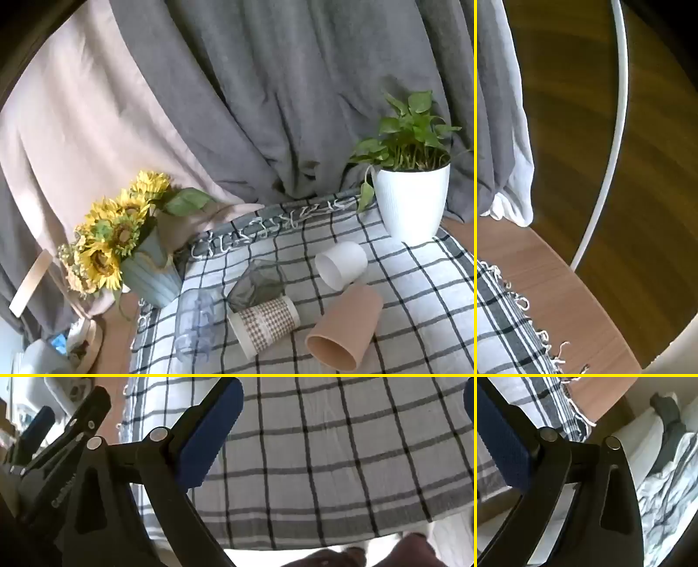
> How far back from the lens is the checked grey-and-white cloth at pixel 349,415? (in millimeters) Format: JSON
{"estimate_mm": 307}
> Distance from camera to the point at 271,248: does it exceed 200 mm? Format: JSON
{"estimate": true}
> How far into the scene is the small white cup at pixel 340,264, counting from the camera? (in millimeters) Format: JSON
{"estimate_mm": 399}
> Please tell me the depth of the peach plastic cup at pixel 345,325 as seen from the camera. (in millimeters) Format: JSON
{"estimate_mm": 315}
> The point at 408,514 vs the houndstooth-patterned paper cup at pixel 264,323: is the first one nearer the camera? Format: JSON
{"estimate": true}
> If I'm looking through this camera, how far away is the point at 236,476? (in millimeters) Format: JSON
{"estimate_mm": 264}
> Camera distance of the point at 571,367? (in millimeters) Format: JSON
{"estimate_mm": 285}
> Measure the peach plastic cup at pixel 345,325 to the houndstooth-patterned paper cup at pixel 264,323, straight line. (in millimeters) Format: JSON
{"estimate_mm": 115}
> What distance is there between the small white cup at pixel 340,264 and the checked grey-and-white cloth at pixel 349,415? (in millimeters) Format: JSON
{"estimate_mm": 214}
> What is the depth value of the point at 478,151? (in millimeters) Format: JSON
{"estimate_mm": 392}
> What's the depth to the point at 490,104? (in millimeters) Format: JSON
{"estimate_mm": 330}
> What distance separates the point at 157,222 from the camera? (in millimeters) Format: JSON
{"estimate_mm": 418}
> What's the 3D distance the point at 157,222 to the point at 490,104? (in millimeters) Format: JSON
{"estimate_mm": 666}
